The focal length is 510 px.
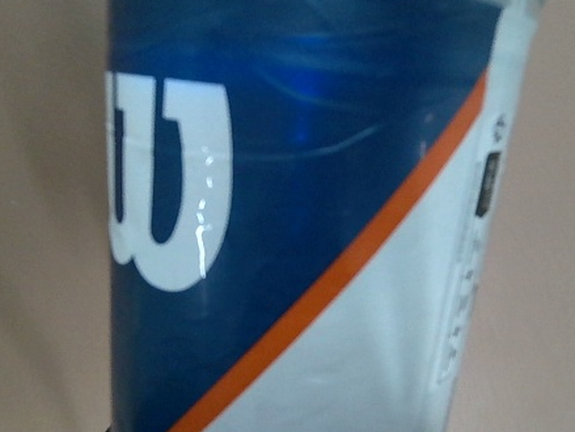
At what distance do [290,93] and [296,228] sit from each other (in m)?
0.02

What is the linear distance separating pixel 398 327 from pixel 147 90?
59 mm

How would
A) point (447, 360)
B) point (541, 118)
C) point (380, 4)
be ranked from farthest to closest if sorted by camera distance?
point (541, 118)
point (447, 360)
point (380, 4)

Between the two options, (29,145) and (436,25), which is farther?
(29,145)

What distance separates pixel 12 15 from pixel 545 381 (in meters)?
0.28

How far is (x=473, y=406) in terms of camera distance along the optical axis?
0.22 meters

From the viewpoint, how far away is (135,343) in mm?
93

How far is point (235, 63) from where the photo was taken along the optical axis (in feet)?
0.25

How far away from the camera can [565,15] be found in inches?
8.20

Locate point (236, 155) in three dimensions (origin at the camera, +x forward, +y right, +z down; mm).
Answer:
(80, -8, -9)

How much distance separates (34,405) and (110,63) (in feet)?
0.67

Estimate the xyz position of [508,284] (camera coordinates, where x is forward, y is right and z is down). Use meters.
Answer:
(0.219, 0.098, 0.031)

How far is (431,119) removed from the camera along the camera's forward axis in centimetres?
8.3

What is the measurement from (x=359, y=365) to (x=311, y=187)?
0.03m

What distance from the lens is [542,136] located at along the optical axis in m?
0.21

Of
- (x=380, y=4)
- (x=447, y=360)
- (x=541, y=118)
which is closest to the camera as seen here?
(x=380, y=4)

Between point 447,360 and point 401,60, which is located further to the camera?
point 447,360

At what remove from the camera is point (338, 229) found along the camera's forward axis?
82 millimetres

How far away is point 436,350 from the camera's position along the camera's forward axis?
4.04 inches

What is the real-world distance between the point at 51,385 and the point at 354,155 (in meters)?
0.21

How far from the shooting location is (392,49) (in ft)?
0.25

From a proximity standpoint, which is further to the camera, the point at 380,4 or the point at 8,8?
the point at 8,8

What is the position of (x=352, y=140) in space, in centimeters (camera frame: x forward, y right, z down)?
(7.9, 1.0, -1.2)
